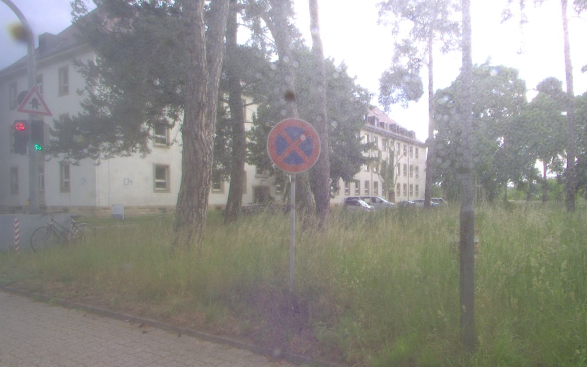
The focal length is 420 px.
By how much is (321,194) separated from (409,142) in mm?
67188

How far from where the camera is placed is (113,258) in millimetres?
6813

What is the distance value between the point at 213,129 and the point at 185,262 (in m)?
2.73

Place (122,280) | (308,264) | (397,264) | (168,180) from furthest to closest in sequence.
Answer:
(168,180)
(122,280)
(308,264)
(397,264)

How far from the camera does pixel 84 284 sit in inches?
266

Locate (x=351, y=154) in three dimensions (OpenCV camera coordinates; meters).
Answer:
(4.29, -2.04, 30.73)

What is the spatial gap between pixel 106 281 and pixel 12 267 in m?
3.53

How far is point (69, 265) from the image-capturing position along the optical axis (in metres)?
7.70

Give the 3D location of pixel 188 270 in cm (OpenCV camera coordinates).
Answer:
(-145, 116, 602)

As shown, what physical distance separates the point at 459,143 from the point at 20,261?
146 ft

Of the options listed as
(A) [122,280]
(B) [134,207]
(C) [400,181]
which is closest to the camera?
(A) [122,280]

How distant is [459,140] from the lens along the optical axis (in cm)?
4599

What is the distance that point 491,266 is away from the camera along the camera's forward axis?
3.91 m

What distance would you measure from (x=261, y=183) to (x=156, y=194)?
12.4m

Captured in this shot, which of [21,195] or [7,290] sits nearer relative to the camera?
[7,290]

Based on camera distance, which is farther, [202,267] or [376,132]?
[376,132]

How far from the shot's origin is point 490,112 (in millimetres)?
50527

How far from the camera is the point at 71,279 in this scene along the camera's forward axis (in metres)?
7.14

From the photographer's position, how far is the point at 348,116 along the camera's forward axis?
105 feet

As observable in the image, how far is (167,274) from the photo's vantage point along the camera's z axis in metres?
5.81

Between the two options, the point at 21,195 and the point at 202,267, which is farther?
the point at 21,195

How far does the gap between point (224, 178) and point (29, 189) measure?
30274 millimetres

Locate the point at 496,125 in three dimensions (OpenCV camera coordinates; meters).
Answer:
(21.65, -5.96, 43.03)
